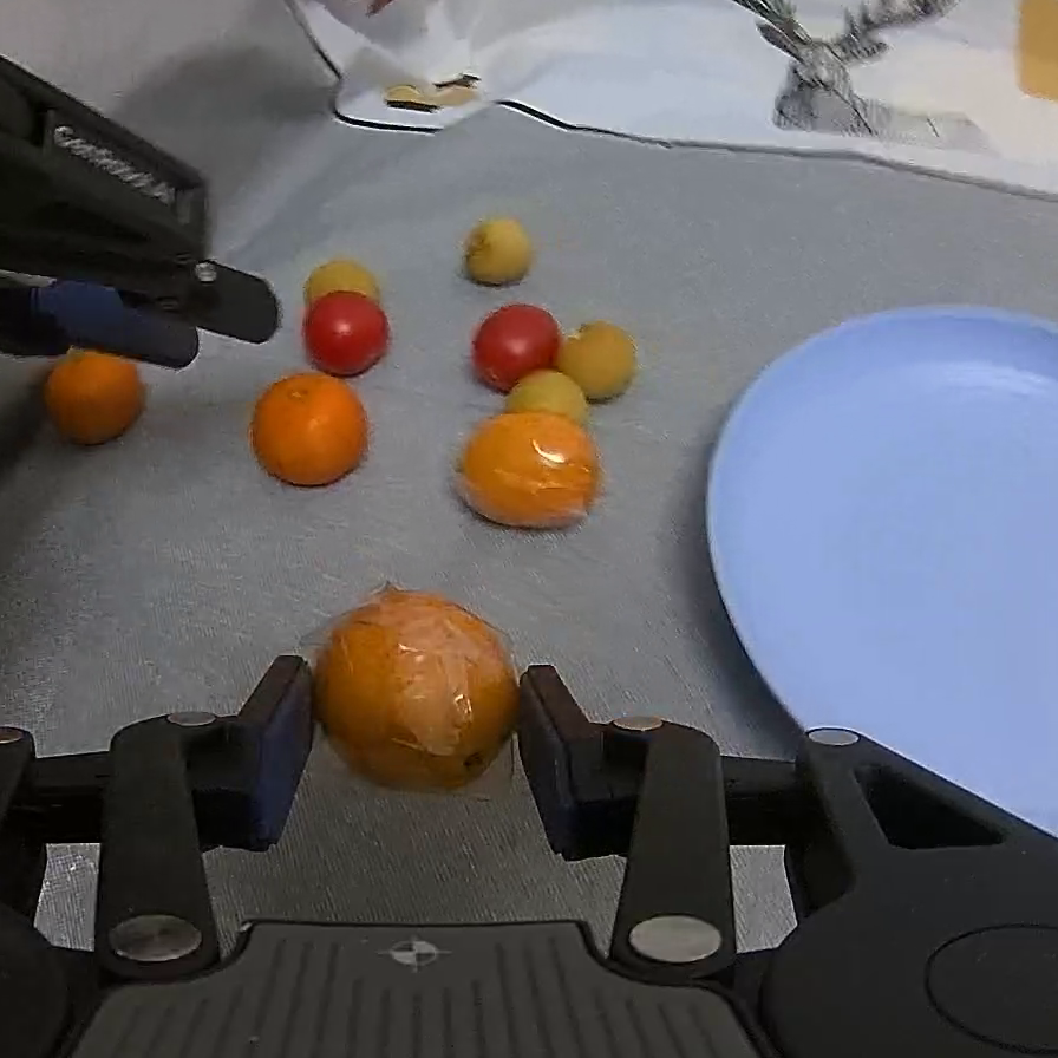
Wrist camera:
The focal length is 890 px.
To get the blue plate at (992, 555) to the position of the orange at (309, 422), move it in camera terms 8.1 inches to the left, 1.6 inches up and 2.3 inches forward.
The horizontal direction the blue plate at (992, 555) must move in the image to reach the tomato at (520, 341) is left.
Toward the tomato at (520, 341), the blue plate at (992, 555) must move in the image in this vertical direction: up.
